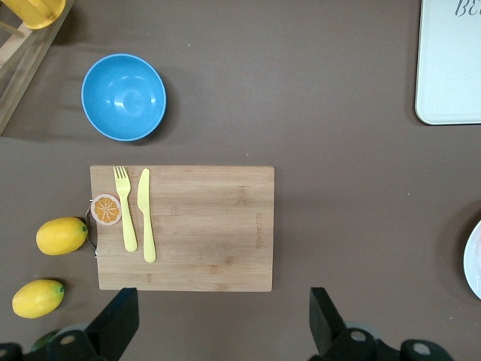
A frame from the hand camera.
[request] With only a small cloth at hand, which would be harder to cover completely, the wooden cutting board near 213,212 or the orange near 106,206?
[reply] the wooden cutting board
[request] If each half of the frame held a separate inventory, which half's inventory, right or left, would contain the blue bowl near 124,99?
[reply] left
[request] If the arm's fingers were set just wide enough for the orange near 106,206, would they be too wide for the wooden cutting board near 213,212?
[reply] no
